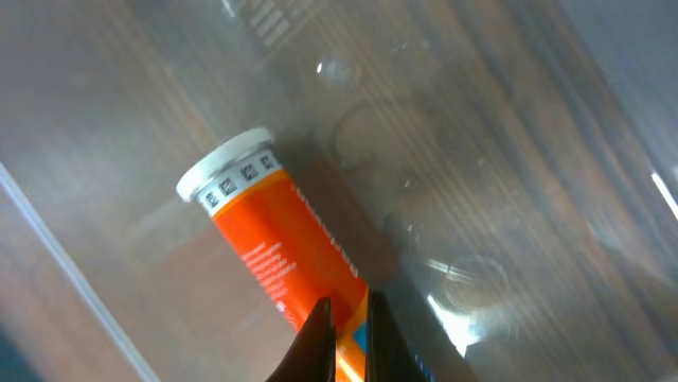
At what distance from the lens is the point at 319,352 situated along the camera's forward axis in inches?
2.58

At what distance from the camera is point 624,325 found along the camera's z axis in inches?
4.09

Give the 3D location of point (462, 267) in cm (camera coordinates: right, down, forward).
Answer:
(4.3, 2.6, 11.6)

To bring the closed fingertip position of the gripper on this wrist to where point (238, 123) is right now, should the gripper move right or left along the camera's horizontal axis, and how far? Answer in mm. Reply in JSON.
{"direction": "left", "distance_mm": 37}

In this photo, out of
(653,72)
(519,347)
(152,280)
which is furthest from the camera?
(152,280)

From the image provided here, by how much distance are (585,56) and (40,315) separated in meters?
0.294

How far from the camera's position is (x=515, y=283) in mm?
111

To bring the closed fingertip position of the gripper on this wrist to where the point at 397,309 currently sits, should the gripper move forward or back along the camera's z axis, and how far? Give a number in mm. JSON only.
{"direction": "forward", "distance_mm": 33}

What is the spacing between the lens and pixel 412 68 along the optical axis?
107 millimetres

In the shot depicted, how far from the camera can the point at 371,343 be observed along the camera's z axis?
0.238 ft

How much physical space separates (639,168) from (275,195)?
0.101 meters

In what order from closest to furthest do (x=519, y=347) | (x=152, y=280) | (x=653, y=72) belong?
(x=653, y=72)
(x=519, y=347)
(x=152, y=280)

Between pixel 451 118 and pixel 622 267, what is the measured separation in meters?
0.067

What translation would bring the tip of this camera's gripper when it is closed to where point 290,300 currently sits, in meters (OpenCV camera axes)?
(-0.012, -0.004, 0.000)

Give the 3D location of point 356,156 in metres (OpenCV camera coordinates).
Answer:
(0.007, -0.011, 0.119)

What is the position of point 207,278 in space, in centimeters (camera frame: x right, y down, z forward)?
(-5.8, 4.0, 15.5)

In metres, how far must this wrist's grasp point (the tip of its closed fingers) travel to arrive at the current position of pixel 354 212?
0.040

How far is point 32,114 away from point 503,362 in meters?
0.234

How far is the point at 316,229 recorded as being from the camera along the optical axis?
0.101m

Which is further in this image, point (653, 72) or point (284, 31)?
point (284, 31)

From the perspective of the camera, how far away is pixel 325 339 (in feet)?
0.242

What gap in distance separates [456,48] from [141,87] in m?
0.124

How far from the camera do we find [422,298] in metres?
0.123

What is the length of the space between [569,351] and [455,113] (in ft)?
0.282

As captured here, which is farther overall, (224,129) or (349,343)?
(224,129)

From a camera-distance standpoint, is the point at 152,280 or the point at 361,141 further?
the point at 152,280

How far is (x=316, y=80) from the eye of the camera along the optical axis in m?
0.117
